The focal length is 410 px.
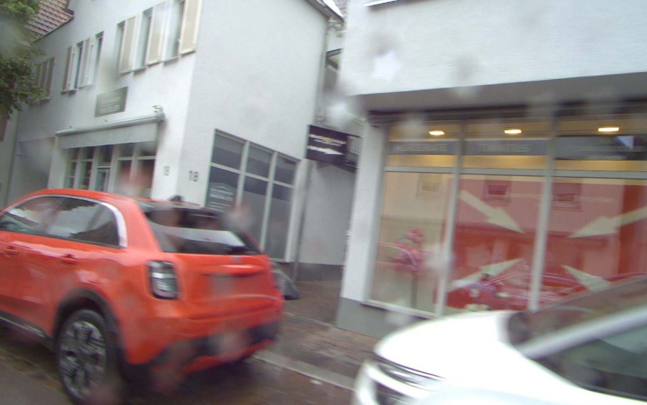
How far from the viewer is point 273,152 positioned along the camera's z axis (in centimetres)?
1037

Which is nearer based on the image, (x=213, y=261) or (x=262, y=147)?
(x=213, y=261)

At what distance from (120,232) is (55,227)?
0.83m

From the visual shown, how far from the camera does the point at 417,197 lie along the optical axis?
693 cm

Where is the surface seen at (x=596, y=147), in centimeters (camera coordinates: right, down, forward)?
(331, -64, 499)

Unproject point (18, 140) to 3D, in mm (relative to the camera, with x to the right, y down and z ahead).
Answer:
(-11533, -2229, 15825)

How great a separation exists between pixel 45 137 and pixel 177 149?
8.20 metres

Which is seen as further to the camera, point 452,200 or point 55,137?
point 55,137

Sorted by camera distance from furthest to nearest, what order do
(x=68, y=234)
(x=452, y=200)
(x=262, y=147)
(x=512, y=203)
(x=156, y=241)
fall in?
(x=262, y=147)
(x=452, y=200)
(x=512, y=203)
(x=68, y=234)
(x=156, y=241)

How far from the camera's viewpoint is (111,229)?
10.3ft

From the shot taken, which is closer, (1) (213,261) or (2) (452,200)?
(1) (213,261)

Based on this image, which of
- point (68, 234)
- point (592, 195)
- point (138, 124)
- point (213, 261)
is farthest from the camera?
point (138, 124)

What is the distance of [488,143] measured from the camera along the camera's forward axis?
563 cm

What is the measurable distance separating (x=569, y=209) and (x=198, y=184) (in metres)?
6.81

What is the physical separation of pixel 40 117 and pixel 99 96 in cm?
484

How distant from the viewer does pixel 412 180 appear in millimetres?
7004

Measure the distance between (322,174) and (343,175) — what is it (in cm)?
97

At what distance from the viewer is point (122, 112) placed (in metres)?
10.4

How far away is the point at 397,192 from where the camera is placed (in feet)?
23.2

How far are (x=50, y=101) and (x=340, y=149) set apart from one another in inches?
480

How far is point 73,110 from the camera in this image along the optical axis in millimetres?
12535

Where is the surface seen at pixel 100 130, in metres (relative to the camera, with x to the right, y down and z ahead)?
(-5.58, -1.72, 10.47)

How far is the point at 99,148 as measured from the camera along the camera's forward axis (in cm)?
1123
